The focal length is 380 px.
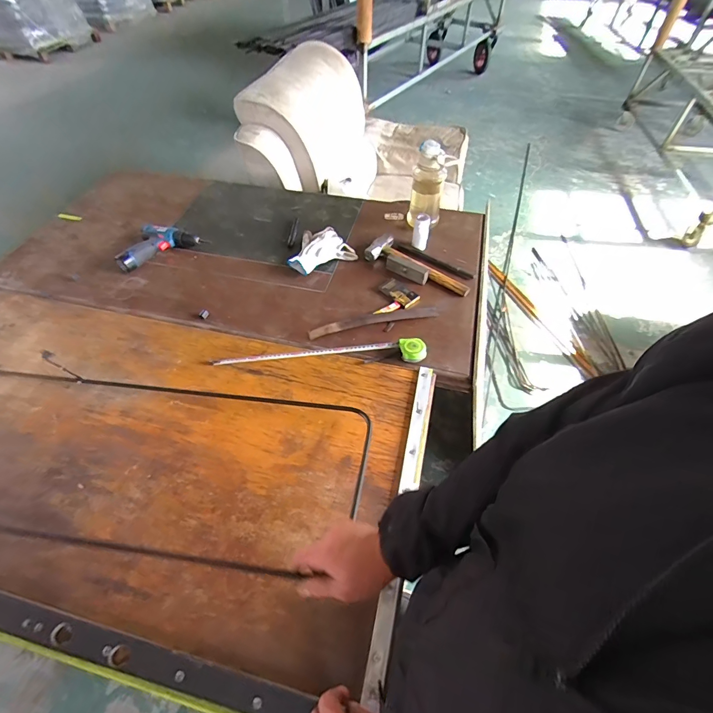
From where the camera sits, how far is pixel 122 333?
93.6cm

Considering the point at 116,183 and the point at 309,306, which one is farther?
the point at 116,183

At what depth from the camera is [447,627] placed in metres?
0.306

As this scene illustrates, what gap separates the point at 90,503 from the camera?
696 millimetres

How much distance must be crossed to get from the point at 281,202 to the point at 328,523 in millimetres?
1030

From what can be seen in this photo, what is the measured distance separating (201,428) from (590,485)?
72.8 centimetres

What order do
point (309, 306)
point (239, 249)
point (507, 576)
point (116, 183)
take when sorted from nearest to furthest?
point (507, 576) → point (309, 306) → point (239, 249) → point (116, 183)

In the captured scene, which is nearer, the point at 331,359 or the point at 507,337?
the point at 331,359

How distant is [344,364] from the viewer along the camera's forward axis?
2.883 ft

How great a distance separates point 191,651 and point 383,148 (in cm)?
219.1

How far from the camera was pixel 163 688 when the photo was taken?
535 millimetres

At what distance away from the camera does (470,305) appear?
3.202 feet

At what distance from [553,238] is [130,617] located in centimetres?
266.1

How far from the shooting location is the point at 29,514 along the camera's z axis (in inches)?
26.98

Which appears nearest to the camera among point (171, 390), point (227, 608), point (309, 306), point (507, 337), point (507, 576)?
point (507, 576)

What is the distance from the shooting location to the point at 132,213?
4.148ft

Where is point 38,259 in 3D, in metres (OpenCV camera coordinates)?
(-0.925, -0.282, 1.110)

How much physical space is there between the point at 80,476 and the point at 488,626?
767mm

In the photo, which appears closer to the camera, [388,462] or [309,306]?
[388,462]

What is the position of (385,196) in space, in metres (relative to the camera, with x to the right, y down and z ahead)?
(0.165, -0.916, 2.188)

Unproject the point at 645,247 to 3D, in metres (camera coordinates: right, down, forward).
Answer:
(1.745, -0.657, 2.304)

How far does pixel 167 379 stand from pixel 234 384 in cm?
15.8

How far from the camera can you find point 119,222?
1240mm
